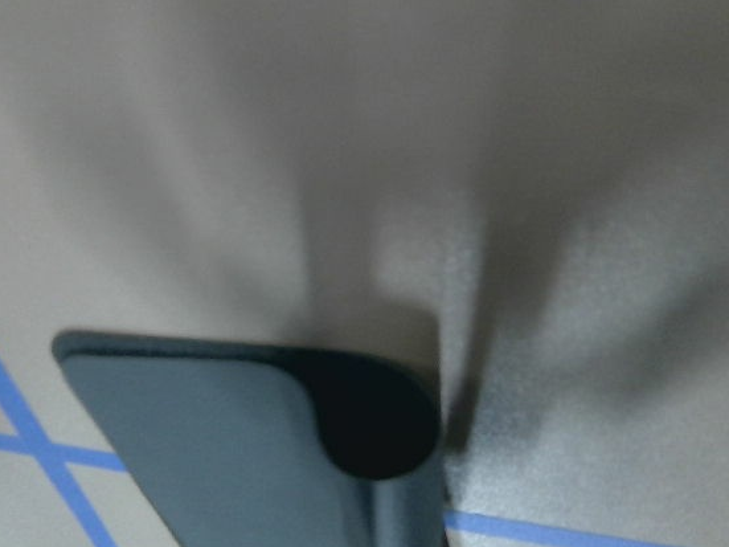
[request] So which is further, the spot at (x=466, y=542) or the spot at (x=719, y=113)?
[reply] The spot at (x=466, y=542)
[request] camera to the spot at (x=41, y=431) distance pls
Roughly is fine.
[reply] 17 cm
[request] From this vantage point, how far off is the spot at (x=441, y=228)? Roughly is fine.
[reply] 10 cm
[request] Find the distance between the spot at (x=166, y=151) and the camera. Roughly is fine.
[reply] 10 cm
